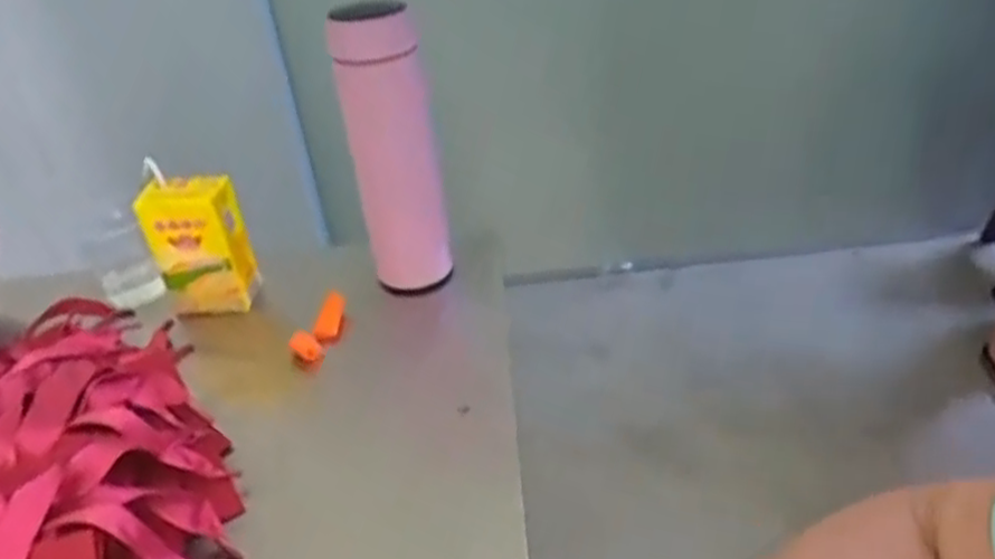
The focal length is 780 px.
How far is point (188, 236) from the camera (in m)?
0.604
